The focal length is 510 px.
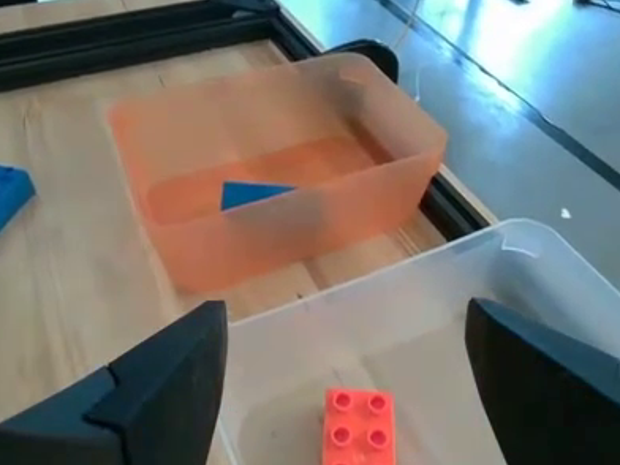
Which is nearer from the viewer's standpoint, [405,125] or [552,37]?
[405,125]

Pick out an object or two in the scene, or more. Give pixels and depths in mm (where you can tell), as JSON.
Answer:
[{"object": "red block", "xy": [353, 440], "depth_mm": 227}, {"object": "orange bin", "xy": [280, 184]}, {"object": "clear bin", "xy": [563, 288]}, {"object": "blue block", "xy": [249, 196]}]

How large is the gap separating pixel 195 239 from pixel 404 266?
10.7 centimetres

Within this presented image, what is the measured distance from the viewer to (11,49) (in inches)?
18.41

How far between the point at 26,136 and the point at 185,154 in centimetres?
14.3

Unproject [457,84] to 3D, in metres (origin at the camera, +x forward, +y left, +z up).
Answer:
(2.152, -0.619, 0.620)

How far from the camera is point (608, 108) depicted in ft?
6.76

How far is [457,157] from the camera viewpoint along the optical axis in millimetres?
1803

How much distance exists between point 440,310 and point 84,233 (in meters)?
0.23

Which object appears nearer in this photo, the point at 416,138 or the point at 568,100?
the point at 416,138

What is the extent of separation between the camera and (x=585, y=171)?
1773 millimetres

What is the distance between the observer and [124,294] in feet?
0.99

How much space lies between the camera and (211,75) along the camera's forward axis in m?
0.47

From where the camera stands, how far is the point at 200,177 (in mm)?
374

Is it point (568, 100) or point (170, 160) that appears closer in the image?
point (170, 160)

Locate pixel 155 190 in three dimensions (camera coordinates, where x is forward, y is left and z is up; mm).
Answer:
(363, 110, 30)

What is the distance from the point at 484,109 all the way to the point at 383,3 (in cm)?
101.0

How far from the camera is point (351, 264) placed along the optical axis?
1.051 ft
